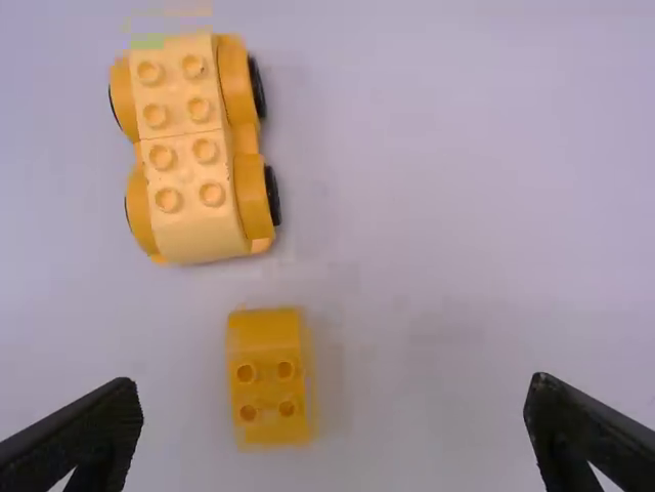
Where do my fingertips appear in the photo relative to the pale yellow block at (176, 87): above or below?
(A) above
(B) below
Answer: B
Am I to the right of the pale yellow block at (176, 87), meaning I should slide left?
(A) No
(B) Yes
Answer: B
